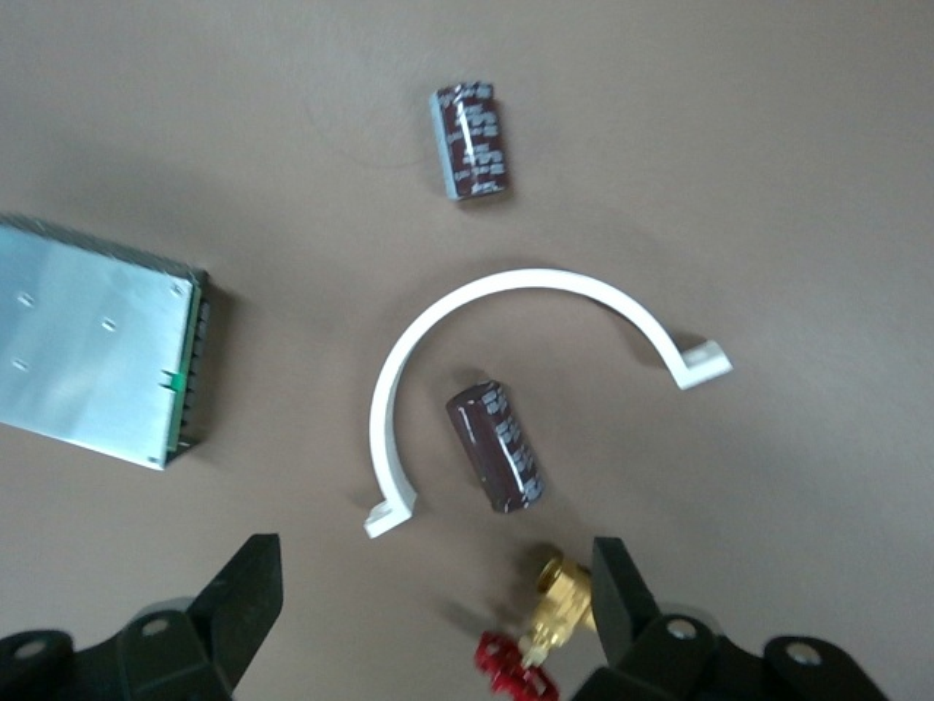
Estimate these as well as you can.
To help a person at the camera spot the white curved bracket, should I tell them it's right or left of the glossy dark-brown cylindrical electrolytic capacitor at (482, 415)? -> right
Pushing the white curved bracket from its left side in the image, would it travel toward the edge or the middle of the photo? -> the edge
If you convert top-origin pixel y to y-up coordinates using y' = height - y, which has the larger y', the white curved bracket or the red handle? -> the white curved bracket
